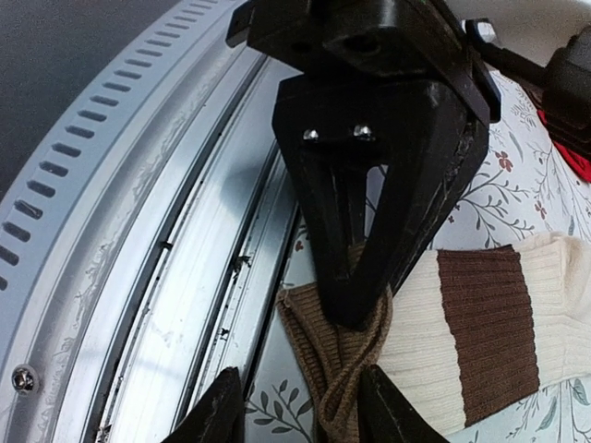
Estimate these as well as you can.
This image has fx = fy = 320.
Guess how far the point at <470, 397> is from the lens. (Unit: cm)
11 cm

Let me check the distance from the point at <76, 358> to the point at <54, 39>. (Unit: cm)
20 cm

Depth order question: does the point at <54, 39> come after the point at <275, 124> going away from the camera? True or false?
true

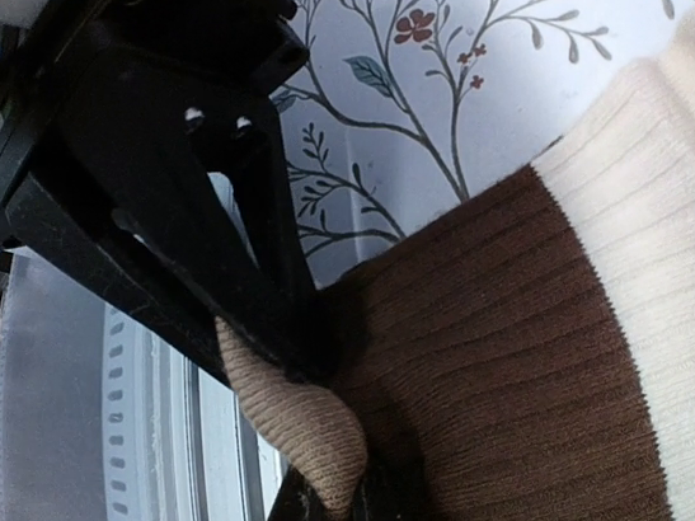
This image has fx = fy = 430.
Guess how far the point at <428, 88> is from the lens. (Unit: cm)
12 cm

Let me check the distance from the point at <428, 88> to the point at <111, 75>. (Unit: cm)
9 cm

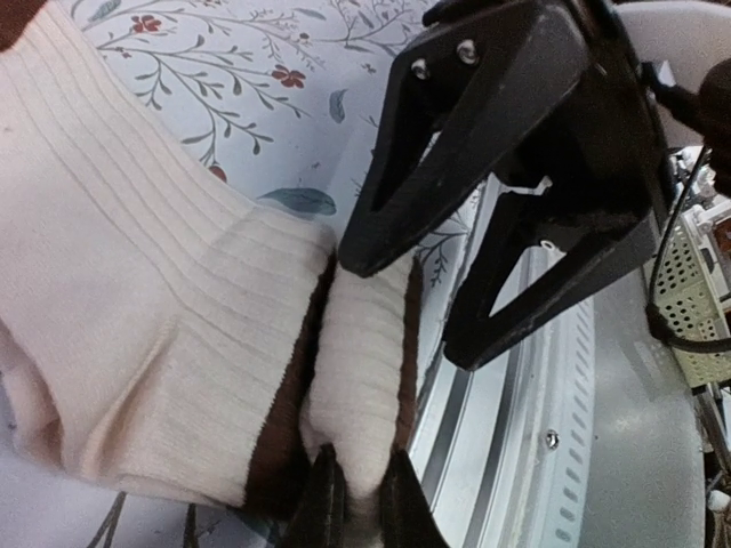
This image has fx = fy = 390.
Guess how far the point at <263, 469> is from the lens. (Unit: cm)
8 cm

Let me check the distance from the point at <372, 61> to the point at <391, 47>. (Unit: cm)
4 cm

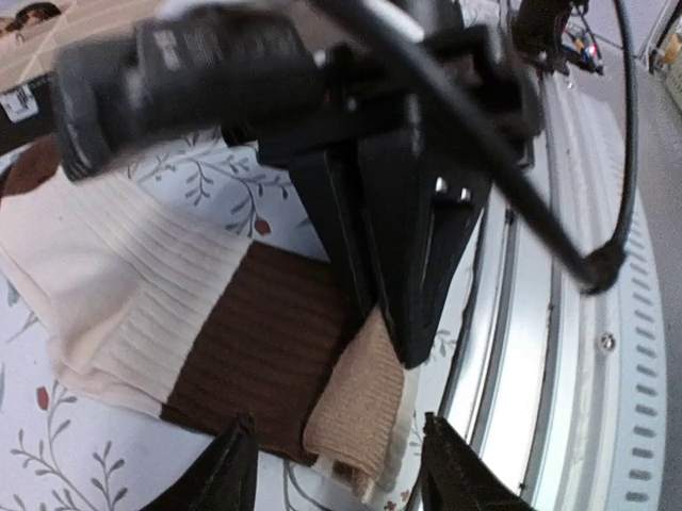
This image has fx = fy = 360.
Guess how far the point at <148, 250> is from the lens. (Unit: cm)
16 cm

Let me check the distance from the point at <181, 53> to the point at <205, 422>. (Unit: cm)
12 cm

